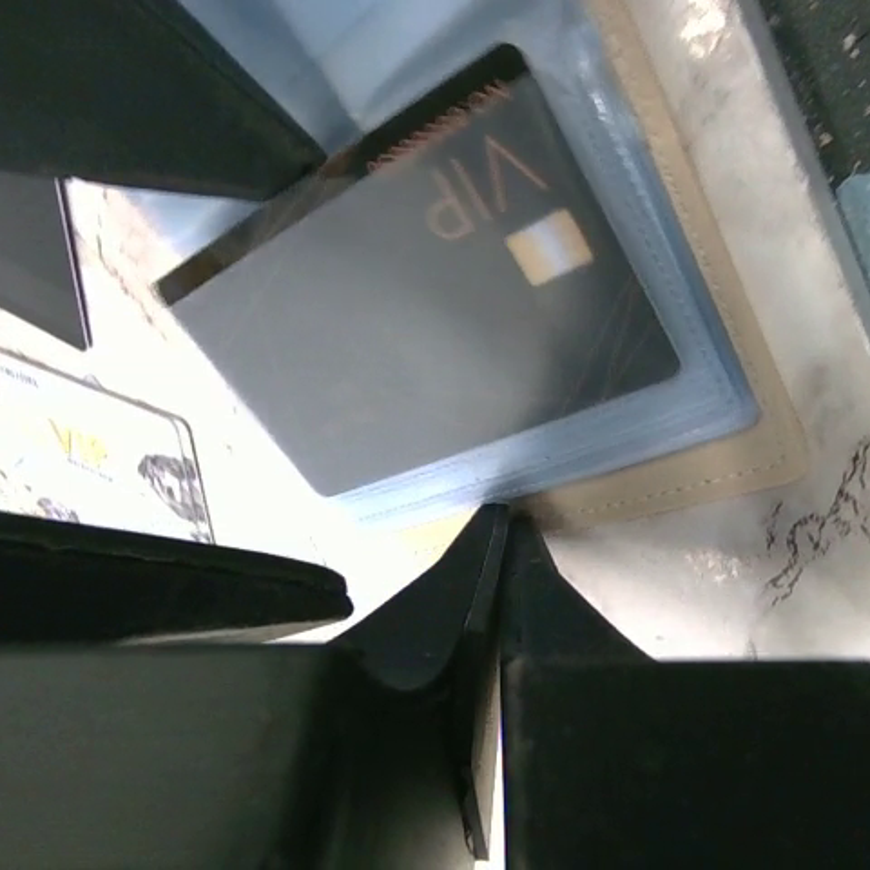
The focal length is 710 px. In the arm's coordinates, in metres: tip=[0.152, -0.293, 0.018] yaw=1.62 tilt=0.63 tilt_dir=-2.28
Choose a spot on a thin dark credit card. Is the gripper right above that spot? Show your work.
Thin dark credit card: pixel (434, 299)
Where the gripper would land: (518, 518)
Offset right in the image ≈ -0.008 m
Offset up in the image ≈ 0.050 m
Image right, in the arm's axes = (cos(yaw), sin(yaw)) = (cos(1.62), sin(1.62)) = (-0.049, 0.999)
Image up, in the arm's axes = (-sin(yaw), cos(yaw)) = (-0.999, -0.049)
Move = offset right * image right + offset up * image up = -0.008 * (-0.049, 0.999) + 0.050 * (-0.999, -0.049) = (-0.050, -0.010) m
Target = tip + move = (0.152, -0.293) + (-0.050, -0.010) = (0.102, -0.303) m
Length of the move = sqrt((-0.050)^2 + (-0.010)^2) = 0.051 m
Lined up (within 0.02 m)? 0.051 >= 0.02, so no
